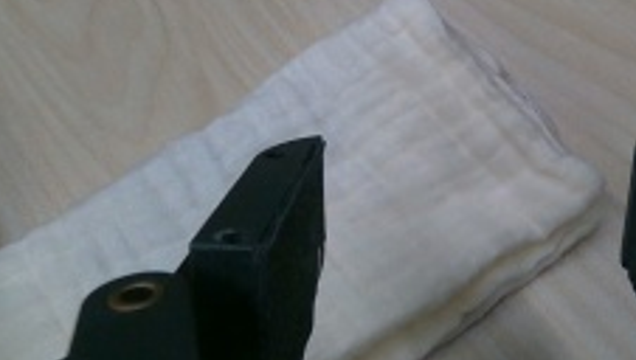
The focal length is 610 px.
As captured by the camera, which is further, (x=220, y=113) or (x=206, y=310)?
(x=220, y=113)

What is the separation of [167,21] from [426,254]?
0.370 feet

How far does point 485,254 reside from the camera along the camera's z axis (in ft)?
0.49

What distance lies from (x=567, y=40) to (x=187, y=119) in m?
0.11

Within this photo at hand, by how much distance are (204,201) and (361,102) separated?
5.0cm

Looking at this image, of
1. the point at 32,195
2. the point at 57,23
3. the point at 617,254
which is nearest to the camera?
the point at 617,254

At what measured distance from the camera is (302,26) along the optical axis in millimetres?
190

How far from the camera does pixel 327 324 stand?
149 millimetres

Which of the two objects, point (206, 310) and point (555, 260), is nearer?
point (206, 310)

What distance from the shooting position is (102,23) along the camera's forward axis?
20.5cm

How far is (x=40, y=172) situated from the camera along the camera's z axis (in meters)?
0.18

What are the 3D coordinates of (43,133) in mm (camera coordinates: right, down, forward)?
(-77, -14, 189)

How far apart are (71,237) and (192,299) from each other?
11.3 cm

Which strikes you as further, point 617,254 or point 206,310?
point 617,254

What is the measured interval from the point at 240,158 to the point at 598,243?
0.316 ft

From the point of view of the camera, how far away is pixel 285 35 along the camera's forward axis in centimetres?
19.0

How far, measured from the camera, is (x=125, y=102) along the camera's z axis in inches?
7.44

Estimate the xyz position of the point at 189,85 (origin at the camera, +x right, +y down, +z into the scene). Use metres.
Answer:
(-0.037, -0.028, 0.188)

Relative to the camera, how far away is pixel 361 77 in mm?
177

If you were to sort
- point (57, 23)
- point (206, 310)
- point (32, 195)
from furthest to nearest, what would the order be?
1. point (57, 23)
2. point (32, 195)
3. point (206, 310)

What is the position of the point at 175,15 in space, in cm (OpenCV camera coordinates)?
(-4.4, -5.3, 20.1)

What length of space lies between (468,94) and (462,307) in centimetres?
6.1

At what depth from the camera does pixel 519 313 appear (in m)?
0.14
